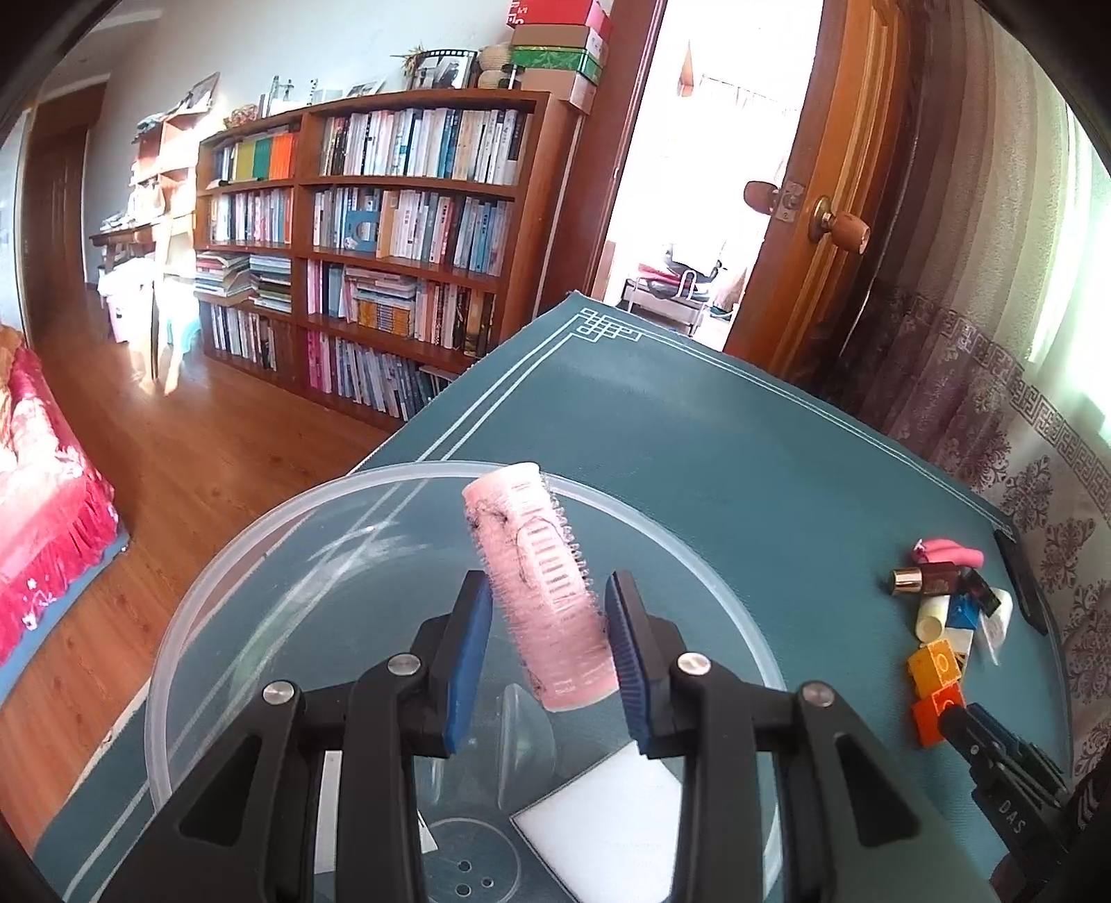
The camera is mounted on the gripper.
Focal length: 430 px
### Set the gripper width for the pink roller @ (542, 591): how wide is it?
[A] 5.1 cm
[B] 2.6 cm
B

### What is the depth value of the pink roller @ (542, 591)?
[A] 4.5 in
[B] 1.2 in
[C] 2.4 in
A

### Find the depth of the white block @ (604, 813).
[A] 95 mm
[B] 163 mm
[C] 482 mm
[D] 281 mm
A

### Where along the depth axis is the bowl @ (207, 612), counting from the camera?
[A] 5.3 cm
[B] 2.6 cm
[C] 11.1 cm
C

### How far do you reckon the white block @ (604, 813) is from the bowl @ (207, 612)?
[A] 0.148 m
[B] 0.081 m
A

